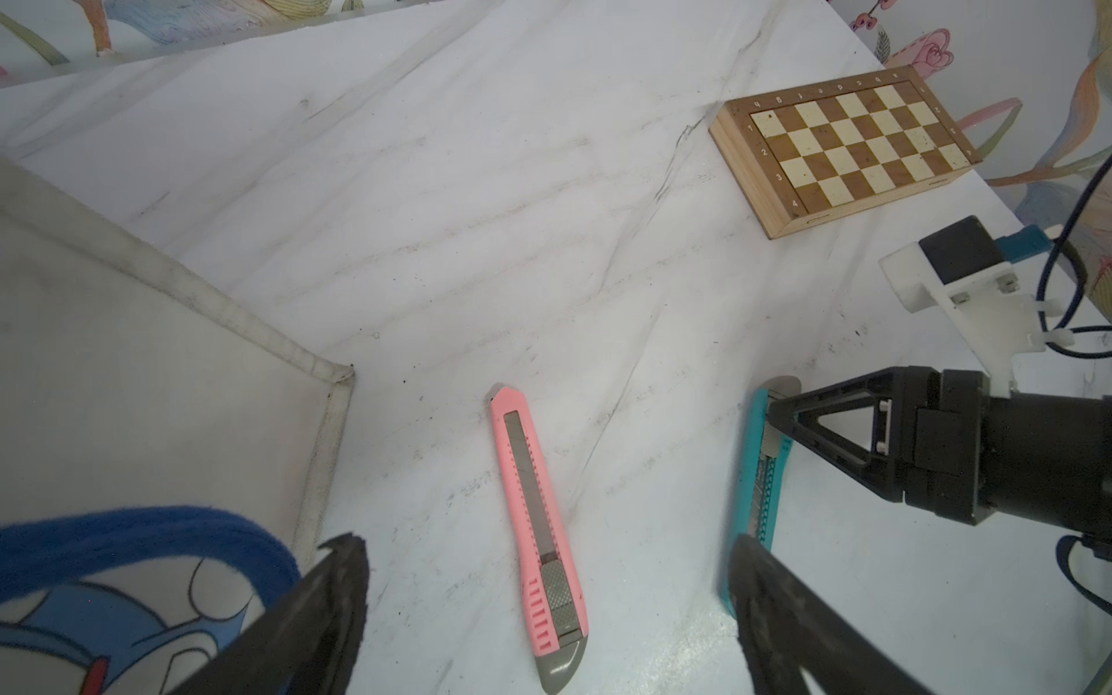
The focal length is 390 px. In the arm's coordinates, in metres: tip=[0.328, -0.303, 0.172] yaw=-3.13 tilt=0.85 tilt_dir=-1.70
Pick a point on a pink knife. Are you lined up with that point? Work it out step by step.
Pink knife: pixel (524, 481)
Spot straight below the gripper: (510, 522)
Gap right in the image ~ 0.007 m
Gap up in the image ~ 0.022 m
Image right, in the arm's axes = (cos(yaw), sin(yaw)) = (cos(-3.13), sin(-3.13)) = (-1.000, -0.012)
Image up, in the arm's axes = (-sin(yaw), cos(yaw)) = (0.012, -1.000)
Move = gap right * image right + gap up * image up = 0.007 * (-1.000, -0.012) + 0.022 * (0.012, -1.000) = (-0.007, -0.022) m
New position = tip + move = (0.328, -0.303) + (-0.007, -0.022) = (0.321, -0.325) m
Length of the move = sqrt((-0.007)**2 + (-0.022)**2) = 0.023 m
Lined up (within 0.02 m)? 0.023 >= 0.02, so no
